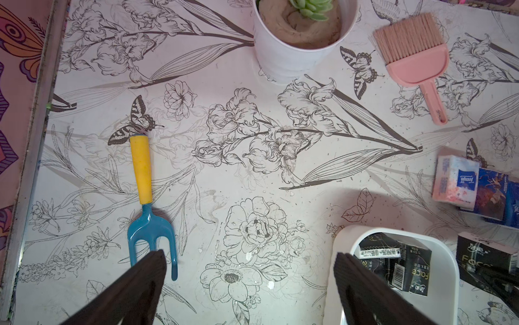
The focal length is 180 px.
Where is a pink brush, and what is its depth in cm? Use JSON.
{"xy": [413, 48], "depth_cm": 34.0}
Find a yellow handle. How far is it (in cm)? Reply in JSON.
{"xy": [139, 143], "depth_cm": 28.4}
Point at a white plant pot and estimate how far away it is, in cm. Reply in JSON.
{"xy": [285, 61], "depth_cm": 23.8}
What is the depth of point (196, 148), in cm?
31.0
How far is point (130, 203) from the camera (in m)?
0.297
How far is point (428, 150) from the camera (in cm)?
33.3
